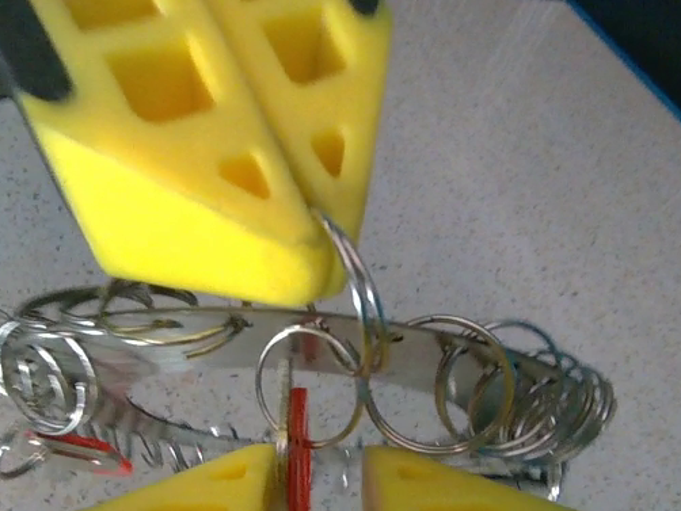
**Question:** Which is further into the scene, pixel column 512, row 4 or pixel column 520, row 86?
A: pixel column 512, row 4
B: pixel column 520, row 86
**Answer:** A

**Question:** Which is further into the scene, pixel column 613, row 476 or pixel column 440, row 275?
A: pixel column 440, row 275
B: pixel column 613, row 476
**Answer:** A

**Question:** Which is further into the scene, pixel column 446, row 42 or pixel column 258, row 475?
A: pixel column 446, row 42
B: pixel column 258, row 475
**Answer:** A

